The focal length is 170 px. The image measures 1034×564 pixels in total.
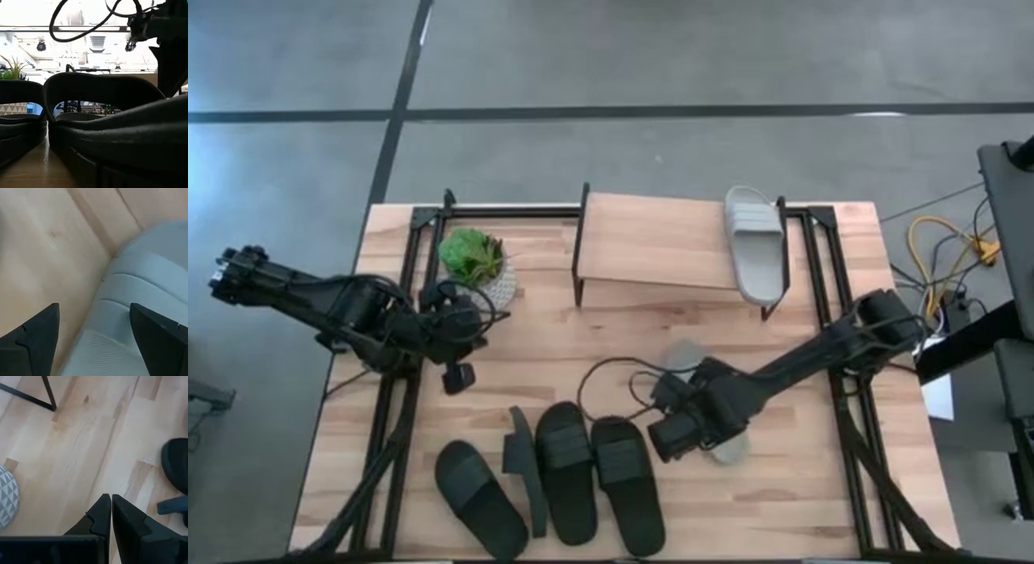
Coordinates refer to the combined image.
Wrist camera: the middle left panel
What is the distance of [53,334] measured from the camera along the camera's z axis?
0.085 metres

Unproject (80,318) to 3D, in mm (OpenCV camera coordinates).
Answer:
(-13, 36, 166)

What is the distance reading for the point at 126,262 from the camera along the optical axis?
0.152 metres

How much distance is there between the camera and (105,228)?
0.562 ft

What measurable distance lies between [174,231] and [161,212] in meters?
0.028

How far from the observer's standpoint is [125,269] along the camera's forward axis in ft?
0.493

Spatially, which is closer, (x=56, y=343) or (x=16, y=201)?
(x=56, y=343)

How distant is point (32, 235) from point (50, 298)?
0.062m

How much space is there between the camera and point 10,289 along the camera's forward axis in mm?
151

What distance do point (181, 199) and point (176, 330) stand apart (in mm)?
173

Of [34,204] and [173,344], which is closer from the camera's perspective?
[173,344]

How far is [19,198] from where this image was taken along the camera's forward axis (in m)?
0.153

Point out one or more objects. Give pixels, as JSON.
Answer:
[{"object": "grey slide", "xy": [162, 298]}]

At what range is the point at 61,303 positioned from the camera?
162mm

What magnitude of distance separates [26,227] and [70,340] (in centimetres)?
11.6

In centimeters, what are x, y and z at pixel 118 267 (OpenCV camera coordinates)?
(2.2, -1.3, 15.3)

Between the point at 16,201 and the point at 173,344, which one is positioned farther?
the point at 16,201

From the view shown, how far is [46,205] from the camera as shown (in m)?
0.159
